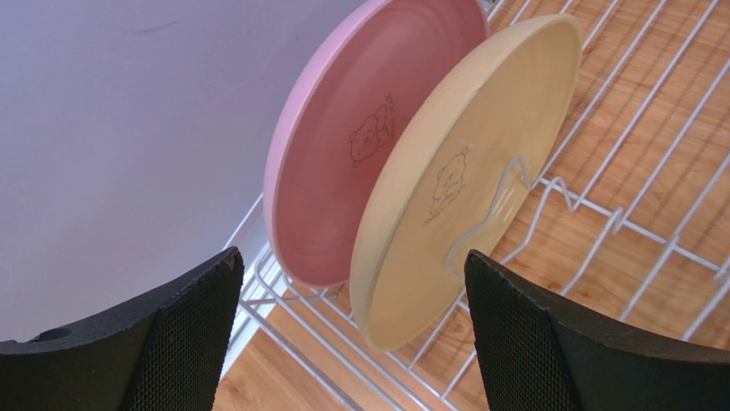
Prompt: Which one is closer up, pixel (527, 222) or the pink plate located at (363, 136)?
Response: The pink plate located at (363, 136).

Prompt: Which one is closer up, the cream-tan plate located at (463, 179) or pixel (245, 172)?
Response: The cream-tan plate located at (463, 179).

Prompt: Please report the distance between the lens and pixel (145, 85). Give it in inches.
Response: 10.1 in.

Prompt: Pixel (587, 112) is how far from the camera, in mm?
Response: 331 mm.

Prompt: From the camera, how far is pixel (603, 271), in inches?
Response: 11.8 in.

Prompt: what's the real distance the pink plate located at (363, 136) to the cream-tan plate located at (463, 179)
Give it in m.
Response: 0.067 m.

